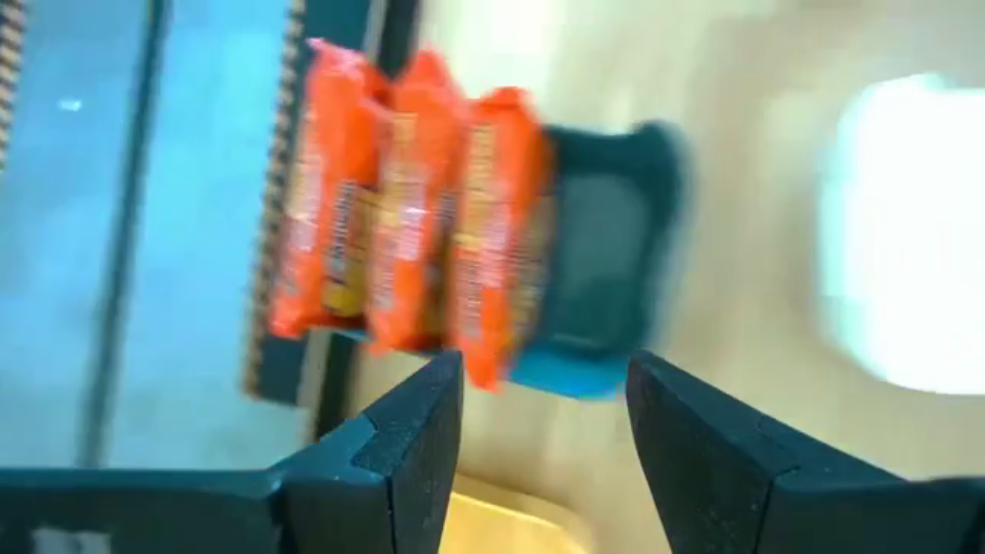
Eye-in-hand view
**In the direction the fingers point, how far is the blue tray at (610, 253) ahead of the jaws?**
Close to 21.0 centimetres.

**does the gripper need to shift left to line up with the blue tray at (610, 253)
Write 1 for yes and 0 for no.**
0

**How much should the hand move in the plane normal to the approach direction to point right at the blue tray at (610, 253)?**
It's 6.1 centimetres right and 3.6 centimetres down.

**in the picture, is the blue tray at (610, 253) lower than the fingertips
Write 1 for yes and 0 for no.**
0.

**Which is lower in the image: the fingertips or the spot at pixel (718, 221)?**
In the image, the fingertips appear lower than the spot at pixel (718, 221).

